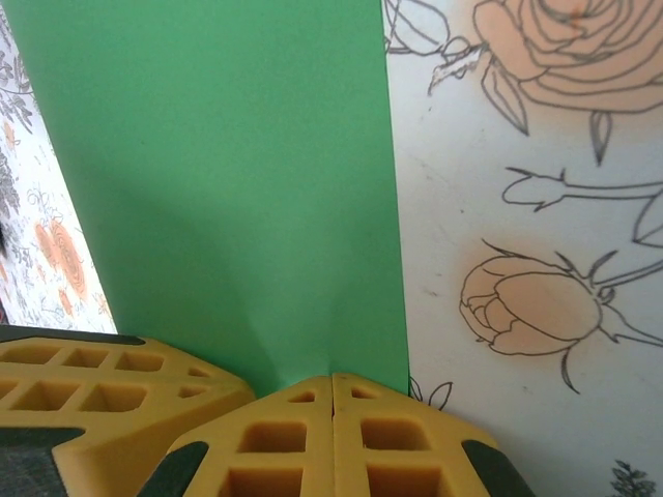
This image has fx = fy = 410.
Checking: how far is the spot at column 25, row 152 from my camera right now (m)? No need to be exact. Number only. 0.21
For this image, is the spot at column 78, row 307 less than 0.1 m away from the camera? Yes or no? no
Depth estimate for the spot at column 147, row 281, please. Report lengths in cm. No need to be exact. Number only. 12
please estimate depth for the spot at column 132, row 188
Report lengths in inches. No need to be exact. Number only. 4
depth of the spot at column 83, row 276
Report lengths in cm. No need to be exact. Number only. 21
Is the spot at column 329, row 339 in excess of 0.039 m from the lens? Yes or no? yes
